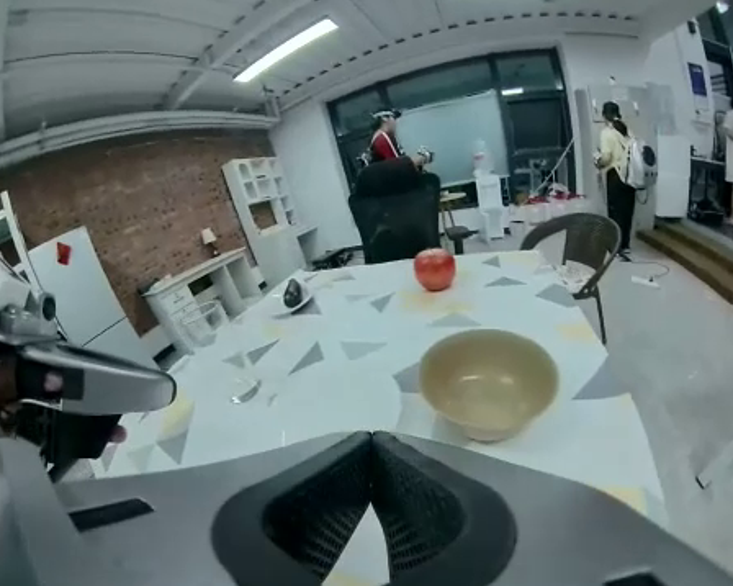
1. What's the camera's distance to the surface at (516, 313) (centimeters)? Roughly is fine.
Around 32 cm.
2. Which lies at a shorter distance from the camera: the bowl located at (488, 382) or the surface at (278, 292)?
It looks like the bowl located at (488, 382) is nearer.
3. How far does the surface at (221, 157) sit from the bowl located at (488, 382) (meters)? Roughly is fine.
approx 4.26 m
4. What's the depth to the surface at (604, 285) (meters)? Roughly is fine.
1.48 m or so.
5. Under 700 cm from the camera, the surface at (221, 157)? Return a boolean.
true
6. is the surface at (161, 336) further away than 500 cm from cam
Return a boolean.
false
